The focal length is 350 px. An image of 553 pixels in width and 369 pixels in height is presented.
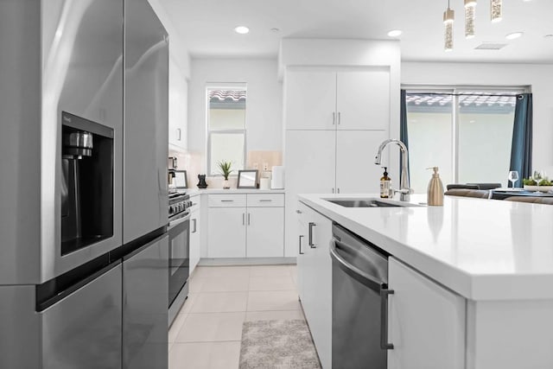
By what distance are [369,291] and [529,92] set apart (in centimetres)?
575

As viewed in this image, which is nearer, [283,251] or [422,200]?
[422,200]

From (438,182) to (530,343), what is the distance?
3.93 ft

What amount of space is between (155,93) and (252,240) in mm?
3125

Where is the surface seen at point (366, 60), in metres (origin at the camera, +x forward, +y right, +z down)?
(4.18, 1.09, -1.49)

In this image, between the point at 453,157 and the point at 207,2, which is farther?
the point at 453,157

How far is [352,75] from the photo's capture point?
4211 mm

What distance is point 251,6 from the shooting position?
3365 millimetres

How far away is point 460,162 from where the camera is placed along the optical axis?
5219mm

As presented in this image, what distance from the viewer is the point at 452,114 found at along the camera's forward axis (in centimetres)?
523

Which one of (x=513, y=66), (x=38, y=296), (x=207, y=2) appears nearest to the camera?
(x=38, y=296)

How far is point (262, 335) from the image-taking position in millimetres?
2234

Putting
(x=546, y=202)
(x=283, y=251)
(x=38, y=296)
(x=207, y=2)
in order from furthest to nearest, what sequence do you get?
(x=283, y=251), (x=207, y=2), (x=546, y=202), (x=38, y=296)

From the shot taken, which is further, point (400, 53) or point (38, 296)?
point (400, 53)

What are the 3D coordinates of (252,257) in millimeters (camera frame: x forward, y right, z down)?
(4191, -287, 887)

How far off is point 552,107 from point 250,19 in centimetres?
467

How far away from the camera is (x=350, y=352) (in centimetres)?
107

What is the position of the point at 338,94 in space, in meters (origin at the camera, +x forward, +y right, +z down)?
(4.20, 0.75, -1.09)

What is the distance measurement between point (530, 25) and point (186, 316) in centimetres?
455

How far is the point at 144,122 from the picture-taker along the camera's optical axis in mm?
1109

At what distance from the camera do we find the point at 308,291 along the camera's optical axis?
216 centimetres

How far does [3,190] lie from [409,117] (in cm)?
538

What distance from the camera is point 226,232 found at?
4.17 metres
